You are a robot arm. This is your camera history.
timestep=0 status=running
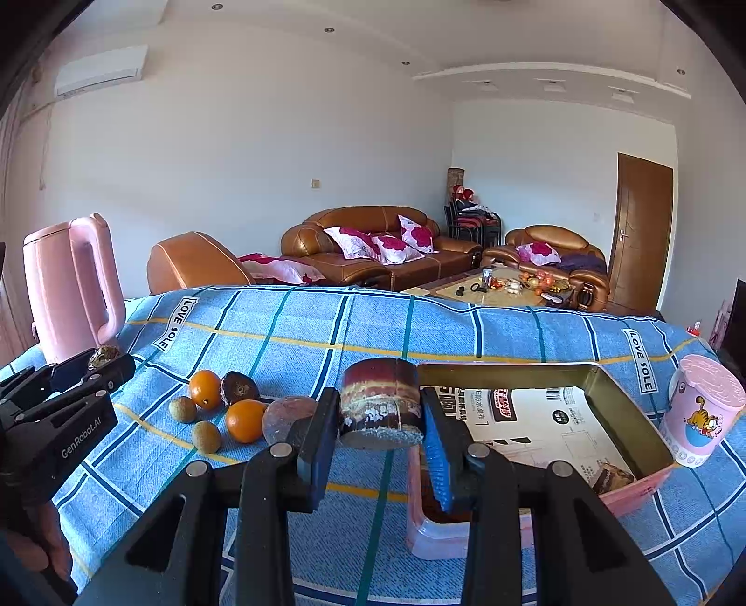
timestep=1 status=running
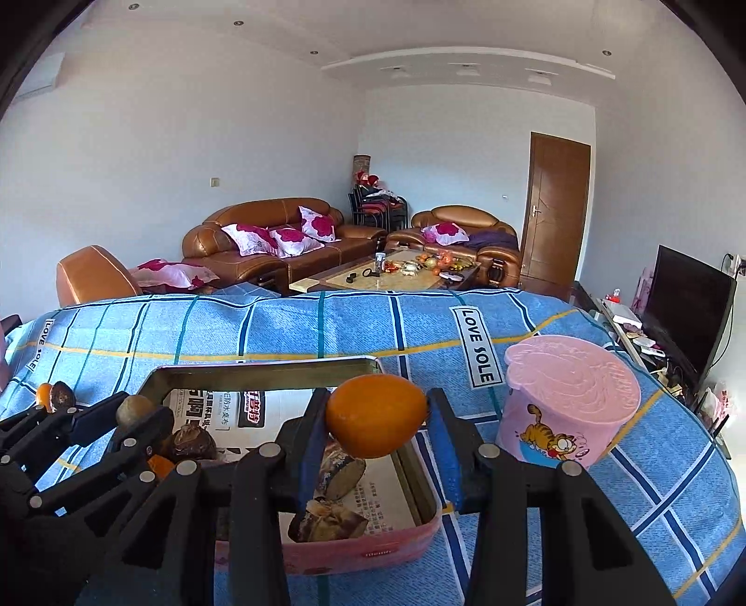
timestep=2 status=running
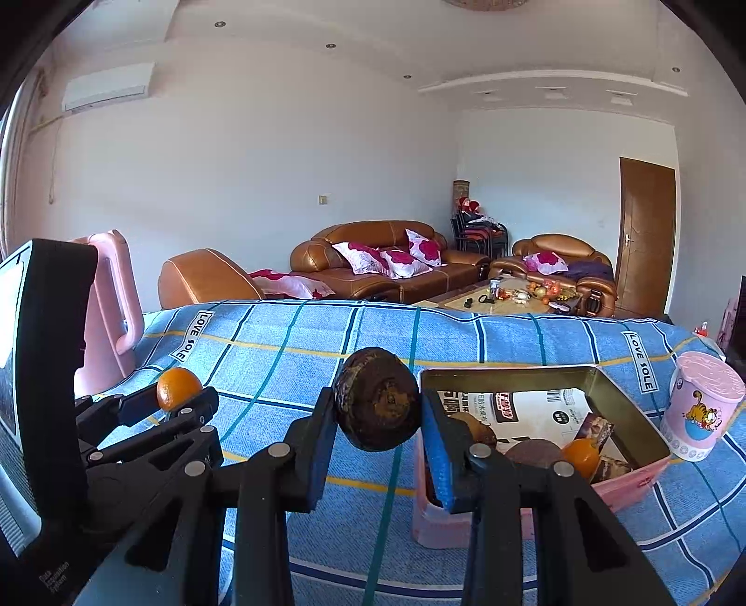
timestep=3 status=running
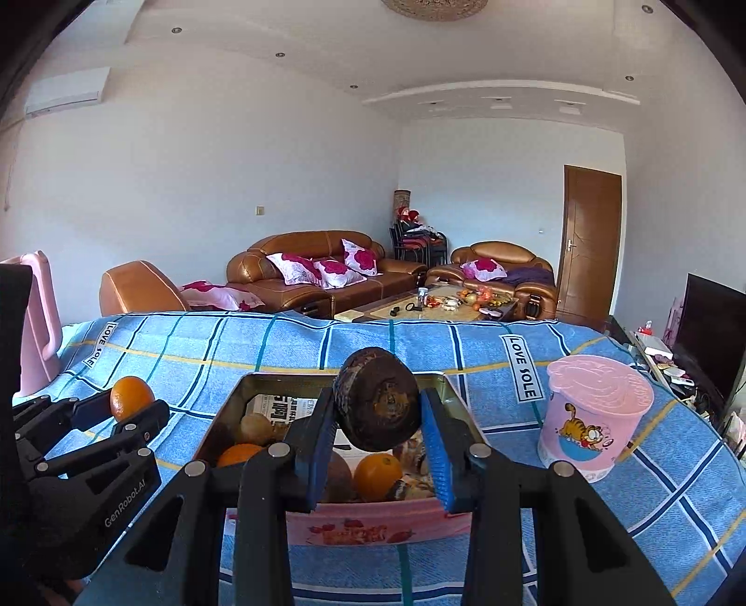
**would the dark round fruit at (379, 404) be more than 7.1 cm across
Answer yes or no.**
no

